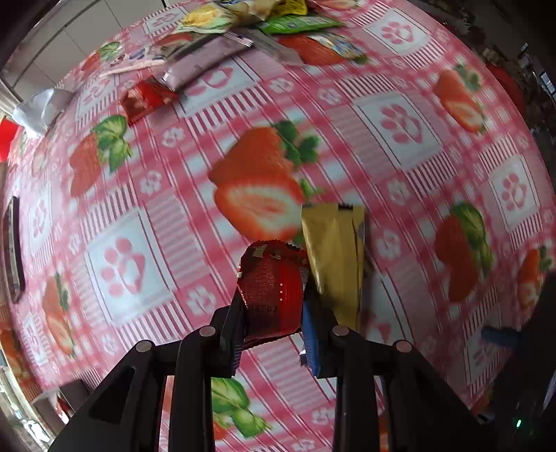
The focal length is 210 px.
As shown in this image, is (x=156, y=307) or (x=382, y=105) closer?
(x=156, y=307)

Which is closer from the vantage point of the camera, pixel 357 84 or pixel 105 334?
pixel 105 334

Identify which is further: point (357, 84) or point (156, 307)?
point (357, 84)

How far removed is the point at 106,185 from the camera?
146 millimetres

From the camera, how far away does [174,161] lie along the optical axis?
0.486 ft

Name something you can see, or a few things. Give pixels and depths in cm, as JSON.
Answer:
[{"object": "table", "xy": [400, 115], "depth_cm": 15.4}, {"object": "yellow packet", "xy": [335, 257], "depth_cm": 11.4}, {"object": "pale purple packet", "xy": [205, 63], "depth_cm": 15.0}, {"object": "red snack packet", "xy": [271, 289], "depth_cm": 9.8}]

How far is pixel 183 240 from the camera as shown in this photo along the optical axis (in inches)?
5.54

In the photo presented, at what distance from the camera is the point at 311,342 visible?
0.074m

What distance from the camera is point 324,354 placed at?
0.218 feet

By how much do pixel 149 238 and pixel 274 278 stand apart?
10.3 cm

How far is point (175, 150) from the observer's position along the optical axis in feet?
0.490

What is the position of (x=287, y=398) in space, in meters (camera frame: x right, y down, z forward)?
(0.010, 0.120, 0.126)

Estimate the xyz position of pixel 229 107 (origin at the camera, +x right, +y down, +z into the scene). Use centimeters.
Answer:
(-3.6, -10.8, 15.3)

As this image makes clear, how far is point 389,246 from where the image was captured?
0.456 feet

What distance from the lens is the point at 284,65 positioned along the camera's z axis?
160 mm

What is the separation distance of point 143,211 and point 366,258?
6.66 inches

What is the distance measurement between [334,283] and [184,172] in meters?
0.130
